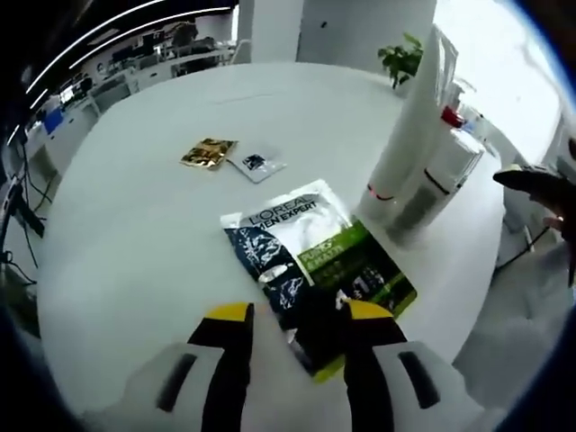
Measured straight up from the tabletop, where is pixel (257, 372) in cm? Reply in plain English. Measured up from the tabletop, pixel (257, 372) is at 0.0 centimeters.
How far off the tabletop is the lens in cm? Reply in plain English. The lens's height over the tabletop is 14.7 centimeters.
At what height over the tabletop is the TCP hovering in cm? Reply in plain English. The tool tip's height over the tabletop is 1.8 centimeters.
